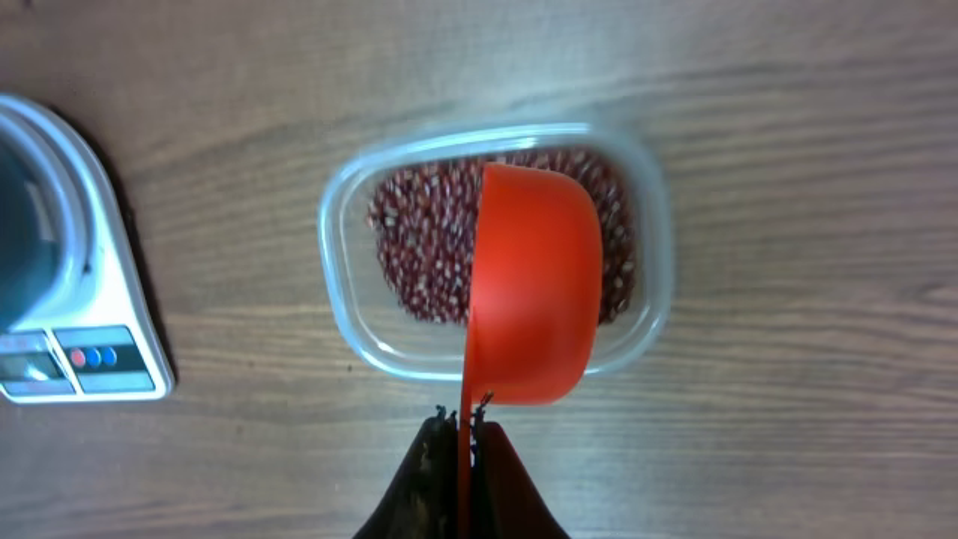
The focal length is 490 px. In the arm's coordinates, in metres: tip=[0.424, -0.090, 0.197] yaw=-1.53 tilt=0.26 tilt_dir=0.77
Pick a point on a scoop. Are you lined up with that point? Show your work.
Scoop: at (536, 255)
Spot straight below the gripper: (487, 402)
Gap right in the image ≈ 0.010 m
Gap up in the image ≈ 0.035 m
Image right, in the arm's axes = (cos(yaw), sin(yaw)) = (cos(-1.53), sin(-1.53)) = (0.041, -0.999)
Image up, in the arm's axes = (-sin(yaw), cos(yaw)) = (0.999, 0.041)
Move = gap right × image right + gap up × image up = 0.010 × (0.041, -0.999) + 0.035 × (0.999, 0.041) = (0.035, -0.009) m
New position = tip + move = (0.424, -0.090) + (0.035, -0.009) = (0.459, -0.099) m
Length of the move = √(0.035² + (-0.009)²) = 0.036 m
Lined up (within 0.02 m)? 0.036 ≥ 0.02, so no
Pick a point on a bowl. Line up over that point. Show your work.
Bowl: at (407, 346)
Spot straight below the gripper: (487, 402)
Gap right in the image ≈ -0.060 m
Gap up in the image ≈ -0.043 m (as if seen from straight overhead; perspective puts the point's pixel above the landing spot)
Image right, in the arm's axes = (cos(yaw), sin(yaw)) = (cos(-1.53), sin(-1.53)) = (0.041, -0.999)
Image up, in the arm's axes = (-sin(yaw), cos(yaw)) = (0.999, 0.041)
Move = gap right × image right + gap up × image up = -0.060 × (0.041, -0.999) + (-0.043) × (0.999, 0.041) = (-0.045, 0.058) m
New position = tip + move = (0.424, -0.090) + (-0.045, 0.058) = (0.379, -0.032) m
Length of the move = √((-0.045)² + 0.058²) = 0.073 m
Lined up already (within 0.02 m)? 0.073 ≥ 0.02, so no
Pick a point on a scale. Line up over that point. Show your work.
Scale: at (81, 349)
Spot straight below the gripper: (487, 402)
Gap right in the image ≈ -0.322 m
Gap up in the image ≈ -0.086 m (as if seen from straight overhead; perspective puts the point's pixel above the landing spot)
Image right, in the arm's axes = (cos(yaw), sin(yaw)) = (cos(-1.53), sin(-1.53)) = (0.041, -0.999)
Image up, in the arm's axes = (-sin(yaw), cos(yaw)) = (0.999, 0.041)
Move = gap right × image right + gap up × image up = -0.322 × (0.041, -0.999) + (-0.086) × (0.999, 0.041) = (-0.099, 0.318) m
New position = tip + move = (0.424, -0.090) + (-0.099, 0.318) = (0.325, 0.228) m
Length of the move = √((-0.099)² + 0.318²) = 0.333 m
Lined up already (within 0.02 m)? 0.333 ≥ 0.02, so no
